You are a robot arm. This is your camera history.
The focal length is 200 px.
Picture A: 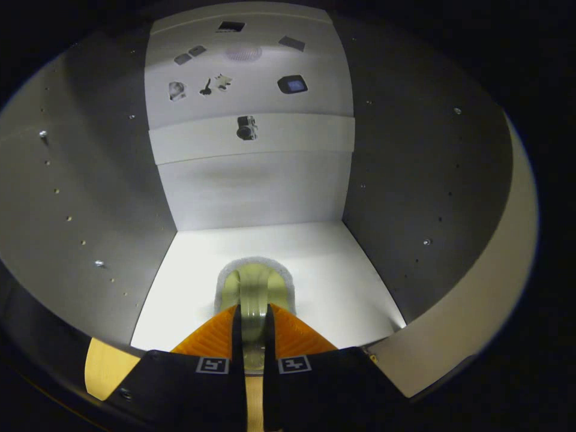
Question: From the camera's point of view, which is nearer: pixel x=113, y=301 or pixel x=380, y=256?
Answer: pixel x=113, y=301

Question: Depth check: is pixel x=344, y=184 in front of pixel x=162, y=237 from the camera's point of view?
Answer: nope

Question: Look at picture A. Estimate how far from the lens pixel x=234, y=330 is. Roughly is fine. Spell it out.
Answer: ten centimetres

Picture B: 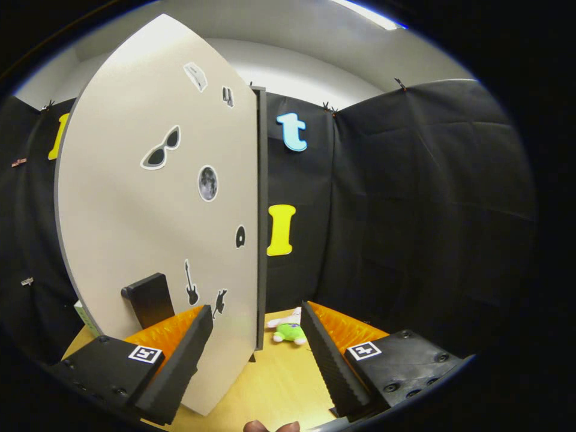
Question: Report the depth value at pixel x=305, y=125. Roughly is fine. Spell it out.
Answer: ninety-two centimetres

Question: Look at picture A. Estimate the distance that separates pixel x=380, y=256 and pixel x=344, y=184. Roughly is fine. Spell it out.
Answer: seventeen centimetres

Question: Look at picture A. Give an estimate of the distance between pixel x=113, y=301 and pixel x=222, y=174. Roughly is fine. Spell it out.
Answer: twenty-eight centimetres

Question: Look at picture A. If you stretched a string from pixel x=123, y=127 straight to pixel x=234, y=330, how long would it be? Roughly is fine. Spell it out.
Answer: thirty centimetres

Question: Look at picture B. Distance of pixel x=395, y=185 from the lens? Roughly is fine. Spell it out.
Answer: seventy-five centimetres

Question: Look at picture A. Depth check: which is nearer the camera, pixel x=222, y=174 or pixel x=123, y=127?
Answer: pixel x=123, y=127

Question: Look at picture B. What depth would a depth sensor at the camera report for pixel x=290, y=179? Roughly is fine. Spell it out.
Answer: ninety-three centimetres

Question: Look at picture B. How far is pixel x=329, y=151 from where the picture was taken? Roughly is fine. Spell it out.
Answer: one hundred centimetres

